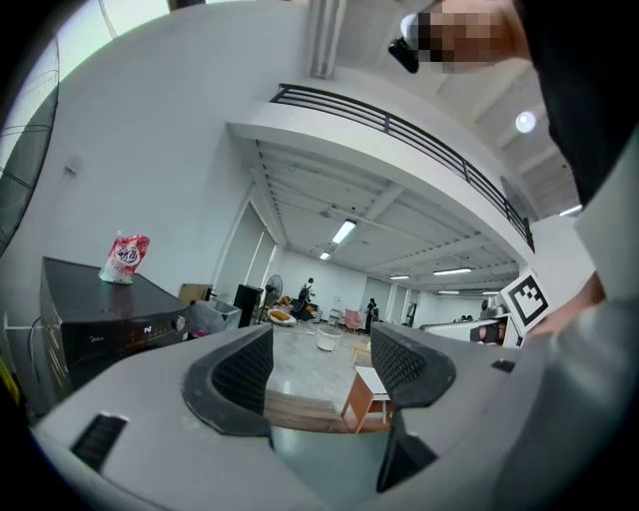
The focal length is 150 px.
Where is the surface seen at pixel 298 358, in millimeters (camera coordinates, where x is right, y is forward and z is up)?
(-470, 2542, -2017)

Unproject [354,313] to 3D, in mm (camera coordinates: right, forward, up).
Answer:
(1319, 5807, -2425)

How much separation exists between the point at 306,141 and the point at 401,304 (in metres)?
6.885

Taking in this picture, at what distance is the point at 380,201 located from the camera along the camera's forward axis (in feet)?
6.609

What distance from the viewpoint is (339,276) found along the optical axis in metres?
6.337

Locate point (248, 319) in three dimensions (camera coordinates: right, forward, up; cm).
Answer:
(-140.4, 254.5, -124.1)

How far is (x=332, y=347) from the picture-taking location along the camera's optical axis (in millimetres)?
3327

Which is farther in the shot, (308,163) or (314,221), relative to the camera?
(314,221)

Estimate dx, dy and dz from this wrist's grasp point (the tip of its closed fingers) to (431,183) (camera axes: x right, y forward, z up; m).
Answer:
(1.114, 1.152, 0.787)

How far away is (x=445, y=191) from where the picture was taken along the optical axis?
127.8cm

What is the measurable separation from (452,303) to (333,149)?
310.93 inches

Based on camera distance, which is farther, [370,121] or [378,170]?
[370,121]

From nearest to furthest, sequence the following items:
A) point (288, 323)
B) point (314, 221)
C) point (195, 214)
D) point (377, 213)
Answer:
point (195, 214) → point (377, 213) → point (314, 221) → point (288, 323)

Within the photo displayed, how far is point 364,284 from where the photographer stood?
6.292m

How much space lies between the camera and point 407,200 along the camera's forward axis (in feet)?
6.546

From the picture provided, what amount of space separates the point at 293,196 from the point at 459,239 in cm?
342.0

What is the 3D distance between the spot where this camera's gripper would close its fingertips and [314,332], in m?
4.963

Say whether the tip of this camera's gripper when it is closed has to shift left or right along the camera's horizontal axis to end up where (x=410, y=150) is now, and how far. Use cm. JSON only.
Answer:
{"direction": "right", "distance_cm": 94.6}

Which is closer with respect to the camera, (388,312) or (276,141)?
(276,141)

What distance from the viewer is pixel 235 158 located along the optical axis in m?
1.554

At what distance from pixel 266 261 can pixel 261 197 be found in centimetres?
294.5

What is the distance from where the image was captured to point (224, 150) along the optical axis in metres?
1.295

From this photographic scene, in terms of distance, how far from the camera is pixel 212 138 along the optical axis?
1.046 meters

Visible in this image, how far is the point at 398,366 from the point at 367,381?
4.764 ft

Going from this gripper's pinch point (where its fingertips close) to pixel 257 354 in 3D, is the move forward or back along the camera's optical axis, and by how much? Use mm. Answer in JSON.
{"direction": "back", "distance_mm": 41}

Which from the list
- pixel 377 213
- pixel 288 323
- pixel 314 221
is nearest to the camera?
pixel 377 213

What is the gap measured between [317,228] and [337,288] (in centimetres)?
319.3
